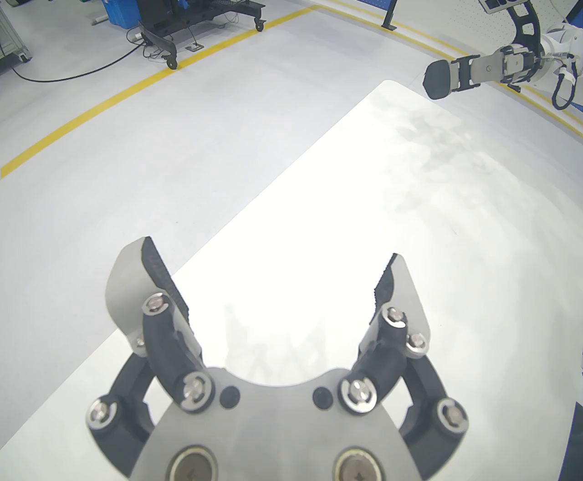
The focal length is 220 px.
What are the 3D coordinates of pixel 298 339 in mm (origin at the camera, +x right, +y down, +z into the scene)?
(24, 116, 266)

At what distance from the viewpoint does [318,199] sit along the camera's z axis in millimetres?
362

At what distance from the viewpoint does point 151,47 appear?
165.6 cm

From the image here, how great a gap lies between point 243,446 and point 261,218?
0.980 feet

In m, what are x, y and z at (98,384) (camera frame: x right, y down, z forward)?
(-0.188, 0.145, 0.211)

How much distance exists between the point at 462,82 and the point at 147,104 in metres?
1.671

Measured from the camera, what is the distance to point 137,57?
5.225 feet

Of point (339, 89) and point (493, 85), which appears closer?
point (339, 89)

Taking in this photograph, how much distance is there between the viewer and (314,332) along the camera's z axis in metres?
0.271

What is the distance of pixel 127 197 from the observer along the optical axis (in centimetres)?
105.0

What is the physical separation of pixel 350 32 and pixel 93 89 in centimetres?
234.2

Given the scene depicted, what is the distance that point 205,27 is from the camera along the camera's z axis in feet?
6.143

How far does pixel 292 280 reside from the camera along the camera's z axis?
0.977 ft

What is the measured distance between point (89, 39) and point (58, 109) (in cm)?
103.7

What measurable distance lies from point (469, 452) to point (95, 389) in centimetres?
43.3

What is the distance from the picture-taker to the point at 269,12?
2.105 metres

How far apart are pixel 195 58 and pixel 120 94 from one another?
0.651 meters

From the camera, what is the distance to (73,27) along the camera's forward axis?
1823mm

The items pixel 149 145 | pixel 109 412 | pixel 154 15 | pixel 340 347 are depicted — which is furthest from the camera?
pixel 154 15

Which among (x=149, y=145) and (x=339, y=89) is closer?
(x=149, y=145)

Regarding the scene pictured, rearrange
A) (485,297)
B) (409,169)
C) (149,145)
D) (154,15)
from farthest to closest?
1. (154,15)
2. (149,145)
3. (409,169)
4. (485,297)

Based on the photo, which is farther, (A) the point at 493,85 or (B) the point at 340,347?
(A) the point at 493,85

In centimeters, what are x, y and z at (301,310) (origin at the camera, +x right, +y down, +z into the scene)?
(3.0, 8.5, 28.1)
